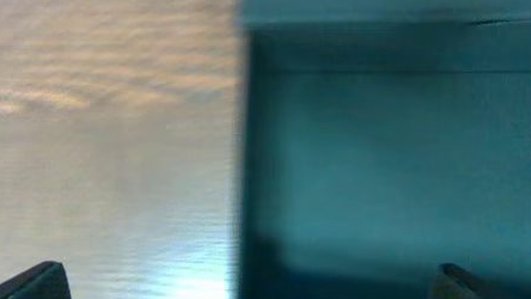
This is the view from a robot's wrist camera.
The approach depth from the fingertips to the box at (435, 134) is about 6.5 in.
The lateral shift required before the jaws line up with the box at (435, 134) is 5.0 in to the right.
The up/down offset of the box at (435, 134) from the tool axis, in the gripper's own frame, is 1.4 in down.
